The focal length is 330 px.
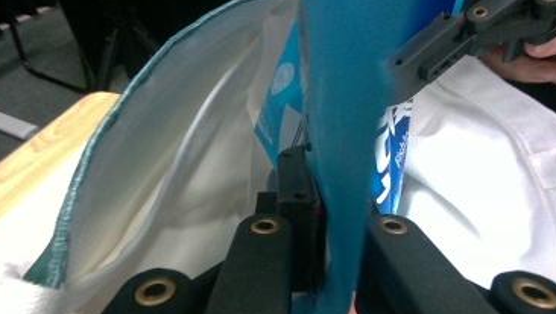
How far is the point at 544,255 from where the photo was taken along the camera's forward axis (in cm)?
19.9

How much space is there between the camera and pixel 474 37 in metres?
0.134

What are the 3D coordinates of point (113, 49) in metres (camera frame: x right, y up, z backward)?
(-0.590, 0.386, -1.177)

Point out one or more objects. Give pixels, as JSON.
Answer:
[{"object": "blue snack bag", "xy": [345, 96]}]

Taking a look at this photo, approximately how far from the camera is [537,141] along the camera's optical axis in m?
0.210

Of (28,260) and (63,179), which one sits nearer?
(28,260)

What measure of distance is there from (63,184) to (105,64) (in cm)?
104.0

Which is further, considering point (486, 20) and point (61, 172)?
point (61, 172)

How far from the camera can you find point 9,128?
119.2 cm

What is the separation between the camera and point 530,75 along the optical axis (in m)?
0.198

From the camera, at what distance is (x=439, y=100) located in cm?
23.7

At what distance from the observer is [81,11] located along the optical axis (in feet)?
3.614

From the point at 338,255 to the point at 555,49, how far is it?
0.525 feet

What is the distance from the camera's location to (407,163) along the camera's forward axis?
8.90 inches

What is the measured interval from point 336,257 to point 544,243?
201 mm

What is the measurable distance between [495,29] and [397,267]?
0.399 feet

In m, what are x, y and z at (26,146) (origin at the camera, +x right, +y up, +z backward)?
(-0.271, 0.011, -0.351)

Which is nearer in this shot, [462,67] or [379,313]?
[379,313]
